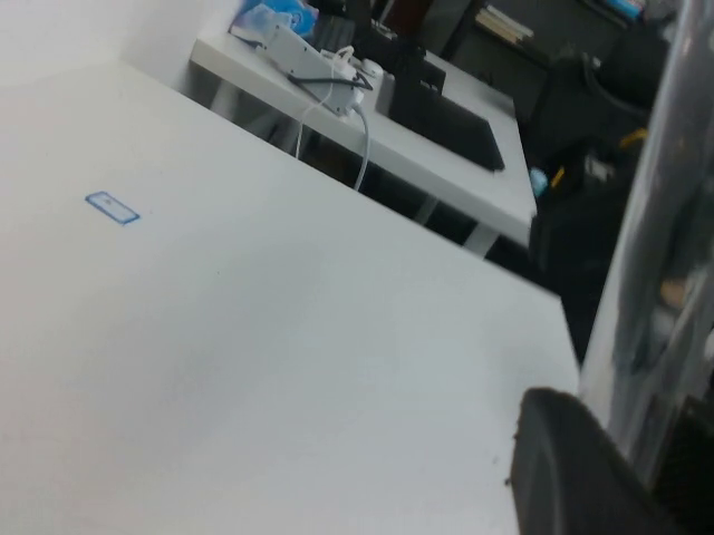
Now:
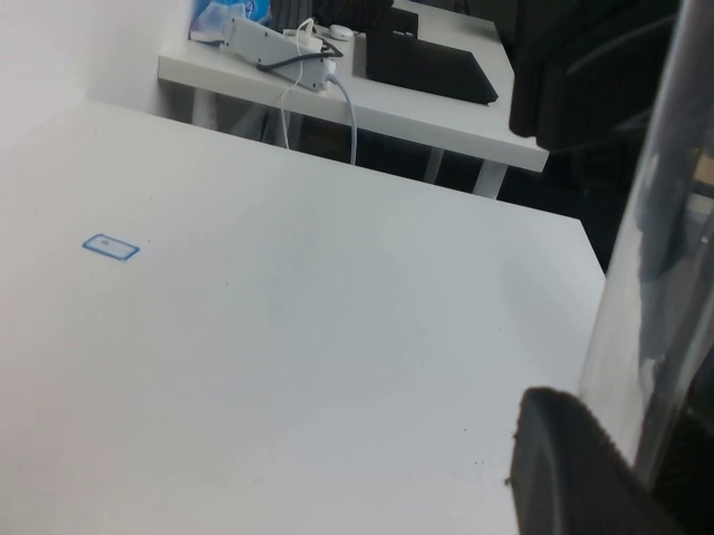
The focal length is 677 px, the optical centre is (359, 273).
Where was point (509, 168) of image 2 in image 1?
[500, 236]
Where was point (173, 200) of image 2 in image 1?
[183, 178]
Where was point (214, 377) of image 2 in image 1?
[187, 359]
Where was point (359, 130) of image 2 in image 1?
[369, 163]
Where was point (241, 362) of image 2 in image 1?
[216, 352]
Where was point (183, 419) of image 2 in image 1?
[148, 392]
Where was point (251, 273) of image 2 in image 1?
[243, 269]
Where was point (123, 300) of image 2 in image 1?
[114, 261]
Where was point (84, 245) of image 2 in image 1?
[86, 199]
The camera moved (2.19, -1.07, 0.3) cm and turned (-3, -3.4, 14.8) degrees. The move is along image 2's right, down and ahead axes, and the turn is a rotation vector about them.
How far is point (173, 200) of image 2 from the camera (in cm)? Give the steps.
Match in image 1: (183, 178)
Lens distortion: small
Without the rotation = (183, 178) rotated by (3, 3.4, -14.8) degrees = (201, 186)
Disparity in x = 201 - 173 = 28 px
Pixels from centre = 201 - 359 = -158 px
Depth = (focal length * move right - pixels from centre * move ahead) / disparity = (677 * 2.19 - (-158) * 0.3) / 28 = (1482.63 - (-47.4)) / 28 = 1530.03 / 28 = 54.6 cm
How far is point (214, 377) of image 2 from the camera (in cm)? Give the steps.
Match in image 1: (187, 359)
Lens distortion: small
Without the rotation = (187, 359) rotated by (3, 3.4, -14.8) degrees = (252, 358)
Disparity in x = 252 - 214 = 38 px
Pixels from centre = 252 - 359 = -107 px
Depth = (focal length * move right - pixels from centre * move ahead) / disparity = (677 * 2.19 - (-107) * 0.3) / 38 = (1482.63 - (-32.1)) / 38 = 1514.73 / 38 = 39.9 cm
